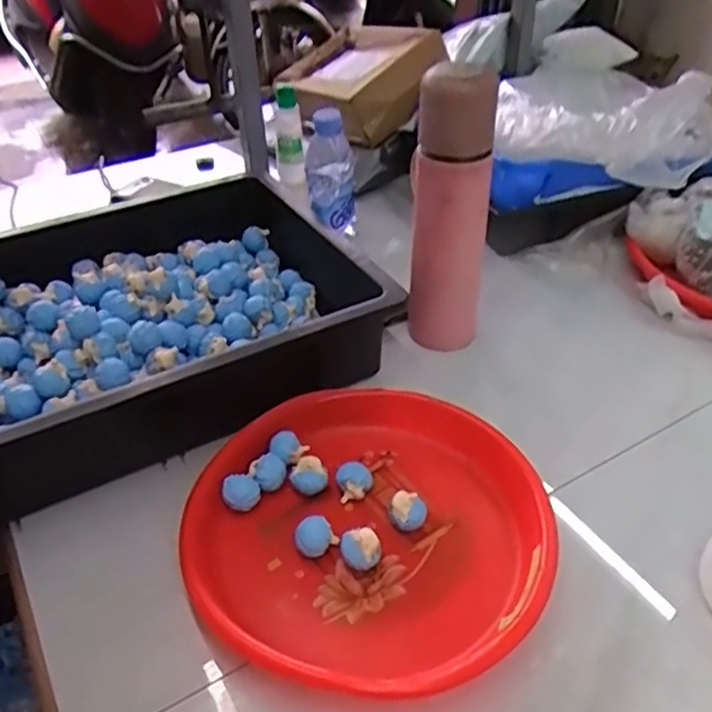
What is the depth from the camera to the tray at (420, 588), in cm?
49.6
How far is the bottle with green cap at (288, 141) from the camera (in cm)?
91.6
